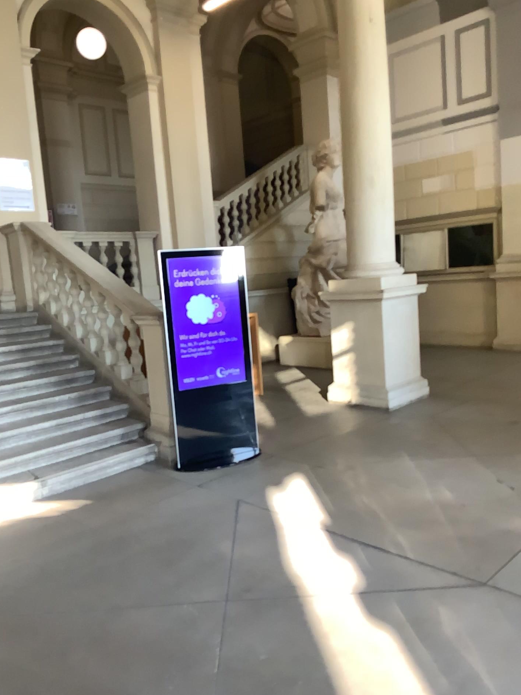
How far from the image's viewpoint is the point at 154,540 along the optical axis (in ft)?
11.5

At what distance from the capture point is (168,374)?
193 inches

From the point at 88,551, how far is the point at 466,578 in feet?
6.90

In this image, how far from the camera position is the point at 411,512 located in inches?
143

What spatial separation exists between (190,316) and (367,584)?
270 cm

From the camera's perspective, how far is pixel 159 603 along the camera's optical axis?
2811 millimetres

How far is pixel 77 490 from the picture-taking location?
4.41 m

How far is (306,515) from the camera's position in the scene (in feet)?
12.1

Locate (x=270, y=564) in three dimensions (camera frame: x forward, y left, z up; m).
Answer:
(3.10, -0.05, -1.16)

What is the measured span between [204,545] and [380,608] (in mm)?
1150

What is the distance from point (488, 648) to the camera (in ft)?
7.65

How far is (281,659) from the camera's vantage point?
7.70ft

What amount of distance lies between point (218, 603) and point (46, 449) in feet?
8.67

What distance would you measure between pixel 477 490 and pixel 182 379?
2.42 metres

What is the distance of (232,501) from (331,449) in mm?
1261

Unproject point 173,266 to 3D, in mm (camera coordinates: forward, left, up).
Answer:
(4854, 729, 682)

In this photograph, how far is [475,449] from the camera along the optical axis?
4702 millimetres

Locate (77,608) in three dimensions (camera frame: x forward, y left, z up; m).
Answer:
(2.82, 0.89, -1.27)
